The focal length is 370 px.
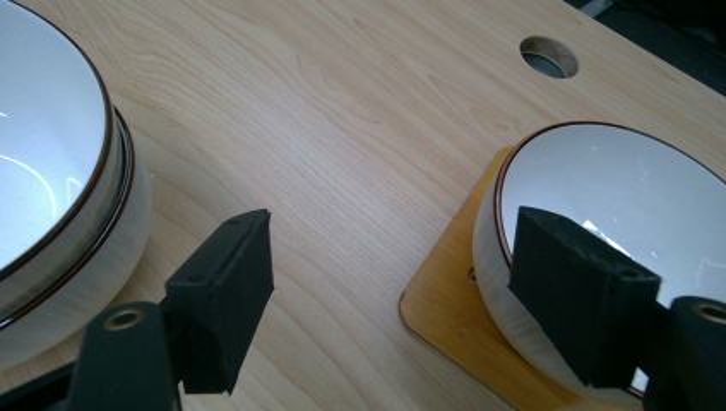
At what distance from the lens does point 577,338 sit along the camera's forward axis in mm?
77

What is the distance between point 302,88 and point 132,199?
0.14 metres

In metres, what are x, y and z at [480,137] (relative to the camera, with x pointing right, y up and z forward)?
(0.078, 0.045, 0.244)

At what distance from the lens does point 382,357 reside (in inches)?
6.65

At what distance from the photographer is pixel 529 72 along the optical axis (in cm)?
28.5

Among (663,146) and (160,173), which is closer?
(663,146)

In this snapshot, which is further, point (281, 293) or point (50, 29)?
point (281, 293)

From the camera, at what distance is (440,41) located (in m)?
0.29

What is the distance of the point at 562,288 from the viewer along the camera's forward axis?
8.1 cm

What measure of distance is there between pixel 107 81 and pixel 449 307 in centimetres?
23.4

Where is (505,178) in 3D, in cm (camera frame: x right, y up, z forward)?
(5.7, 1.1, 14.6)

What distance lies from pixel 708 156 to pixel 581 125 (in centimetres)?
18.8

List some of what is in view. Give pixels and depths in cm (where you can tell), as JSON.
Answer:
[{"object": "bowl", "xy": [617, 197]}, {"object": "board", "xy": [449, 321], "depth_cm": 17.9}]

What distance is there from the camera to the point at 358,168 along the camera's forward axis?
0.22 meters

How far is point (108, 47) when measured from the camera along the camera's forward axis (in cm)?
23.3

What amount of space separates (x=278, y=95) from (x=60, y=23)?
0.483 feet

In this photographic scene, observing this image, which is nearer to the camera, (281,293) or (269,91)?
(281,293)

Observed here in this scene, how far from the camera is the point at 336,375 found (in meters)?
0.16
